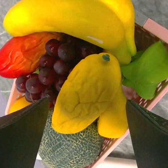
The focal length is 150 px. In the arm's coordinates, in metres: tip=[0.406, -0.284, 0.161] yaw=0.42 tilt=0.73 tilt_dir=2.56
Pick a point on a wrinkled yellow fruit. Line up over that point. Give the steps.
Wrinkled yellow fruit: at (89, 91)
Where the gripper would land: (87, 102)
Offset right in the image ≈ 0.007 m
Offset up in the image ≈ 0.016 m
Image right, in the arm's axes = (cos(yaw), sin(yaw)) = (cos(0.42), sin(0.42)) = (0.913, 0.408)
Image up, in the arm's axes = (-sin(yaw), cos(yaw)) = (-0.408, 0.913)
Move = offset right · image right + offset up · image up = 0.007 · (0.913, 0.408) + 0.016 · (-0.408, 0.913) = (0.000, 0.017) m
New position = tip + move = (0.406, -0.284) + (0.000, 0.017) = (0.406, -0.267) m
Distance to move = √(0.000² + 0.017²) = 0.017 m
Already lined up (within 0.02 m)? 0.017 < 0.02, so yes
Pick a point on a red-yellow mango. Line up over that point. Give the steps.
Red-yellow mango: at (20, 54)
Where the gripper would land: (87, 102)
Offset right in the image ≈ -0.107 m
Offset up in the image ≈ 0.040 m
Image right, in the arm's axes = (cos(yaw), sin(yaw)) = (cos(0.42), sin(0.42)) = (0.913, 0.408)
Image up, in the arm's axes = (-sin(yaw), cos(yaw)) = (-0.408, 0.913)
Move = offset right · image right + offset up · image up = -0.107 · (0.913, 0.408) + 0.040 · (-0.408, 0.913) = (-0.114, -0.007) m
New position = tip + move = (0.406, -0.284) + (-0.114, -0.007) = (0.292, -0.291) m
Distance to move = √((-0.114)² + (-0.007)²) = 0.114 m
Already lined up (within 0.02 m)? 0.114 ≥ 0.02, so no
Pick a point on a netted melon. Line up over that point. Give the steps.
Netted melon: at (71, 147)
Where the gripper would land: (87, 102)
Offset right in the image ≈ -0.044 m
Offset up in the image ≈ -0.090 m
Image right, in the arm's axes = (cos(yaw), sin(yaw)) = (cos(0.42), sin(0.42)) = (0.913, 0.408)
Image up, in the arm's axes = (-sin(yaw), cos(yaw)) = (-0.408, 0.913)
Move = offset right · image right + offset up · image up = -0.044 · (0.913, 0.408) + (-0.090) · (-0.408, 0.913) = (-0.003, -0.100) m
New position = tip + move = (0.406, -0.284) + (-0.003, -0.100) = (0.403, -0.384) m
Distance to move = √((-0.003)² + (-0.100)²) = 0.100 m
Already lined up (within 0.02 m)? 0.100 ≥ 0.02, so no
